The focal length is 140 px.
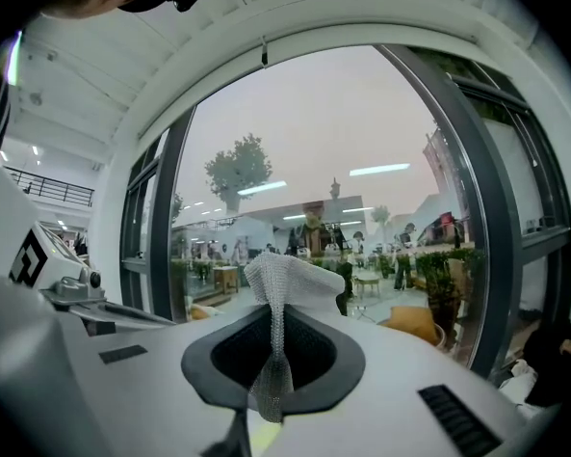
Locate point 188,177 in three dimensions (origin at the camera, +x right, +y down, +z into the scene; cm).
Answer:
(-71.7, -37.9, 92.2)

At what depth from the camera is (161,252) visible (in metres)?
0.738

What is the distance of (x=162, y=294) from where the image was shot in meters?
0.692

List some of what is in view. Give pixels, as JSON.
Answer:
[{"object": "cloth", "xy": [287, 274]}, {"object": "window glass", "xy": [362, 129]}]

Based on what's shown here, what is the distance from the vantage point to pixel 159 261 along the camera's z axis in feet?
2.350

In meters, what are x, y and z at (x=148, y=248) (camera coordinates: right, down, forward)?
(-0.826, 0.116, 0.673)

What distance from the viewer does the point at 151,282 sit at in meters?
0.645

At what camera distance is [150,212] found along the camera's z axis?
709mm

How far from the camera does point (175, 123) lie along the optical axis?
83.4 centimetres

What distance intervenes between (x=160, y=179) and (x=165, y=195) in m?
0.110

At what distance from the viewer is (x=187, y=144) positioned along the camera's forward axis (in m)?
0.948

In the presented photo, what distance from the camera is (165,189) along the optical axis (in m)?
0.792
